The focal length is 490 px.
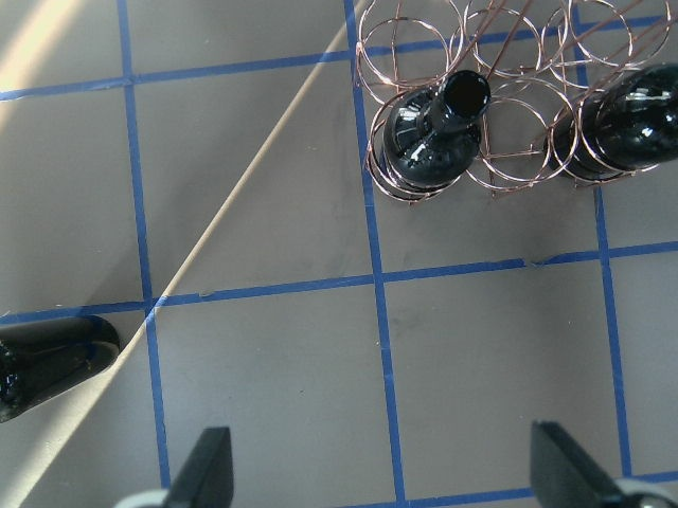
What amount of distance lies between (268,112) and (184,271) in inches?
7.50

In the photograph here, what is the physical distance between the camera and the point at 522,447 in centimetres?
51.2

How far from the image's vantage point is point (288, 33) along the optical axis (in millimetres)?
520

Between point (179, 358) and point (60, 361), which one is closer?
point (60, 361)

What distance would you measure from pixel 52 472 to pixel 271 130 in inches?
17.10

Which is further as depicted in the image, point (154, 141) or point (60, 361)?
point (154, 141)

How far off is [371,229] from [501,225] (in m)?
0.137

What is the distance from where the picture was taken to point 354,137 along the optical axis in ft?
1.699

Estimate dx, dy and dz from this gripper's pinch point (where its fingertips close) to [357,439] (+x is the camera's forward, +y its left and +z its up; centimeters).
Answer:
(35.5, -0.2, -13.9)

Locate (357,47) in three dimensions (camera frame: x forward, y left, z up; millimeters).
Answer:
(515, -13, 215)

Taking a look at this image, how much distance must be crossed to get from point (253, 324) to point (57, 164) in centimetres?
27.1

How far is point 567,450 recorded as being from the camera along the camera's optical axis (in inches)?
4.94

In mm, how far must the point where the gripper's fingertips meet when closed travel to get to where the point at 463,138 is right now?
229

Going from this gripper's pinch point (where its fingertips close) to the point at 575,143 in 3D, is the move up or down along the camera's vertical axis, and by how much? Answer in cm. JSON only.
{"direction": "up", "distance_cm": 14.9}

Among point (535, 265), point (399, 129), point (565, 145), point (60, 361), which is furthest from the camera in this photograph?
point (535, 265)

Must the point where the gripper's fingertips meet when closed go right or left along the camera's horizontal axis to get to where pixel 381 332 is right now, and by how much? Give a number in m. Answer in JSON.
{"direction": "right", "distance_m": 0.028}

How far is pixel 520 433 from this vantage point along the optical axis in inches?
20.15

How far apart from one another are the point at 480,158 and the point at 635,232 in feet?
0.590

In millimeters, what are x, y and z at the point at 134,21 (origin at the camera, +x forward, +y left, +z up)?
(523, 226, 246)

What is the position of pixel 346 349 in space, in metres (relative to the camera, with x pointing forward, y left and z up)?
(0.516, -0.002, -0.104)

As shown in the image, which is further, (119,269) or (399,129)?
(119,269)

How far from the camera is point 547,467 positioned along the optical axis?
0.440ft

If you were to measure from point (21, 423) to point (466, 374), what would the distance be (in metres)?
0.478

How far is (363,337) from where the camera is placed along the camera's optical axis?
515 millimetres

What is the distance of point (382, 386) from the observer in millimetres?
515

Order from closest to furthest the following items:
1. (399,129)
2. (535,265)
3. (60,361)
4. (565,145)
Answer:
(399,129) → (60,361) → (565,145) → (535,265)

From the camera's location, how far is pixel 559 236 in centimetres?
51.3
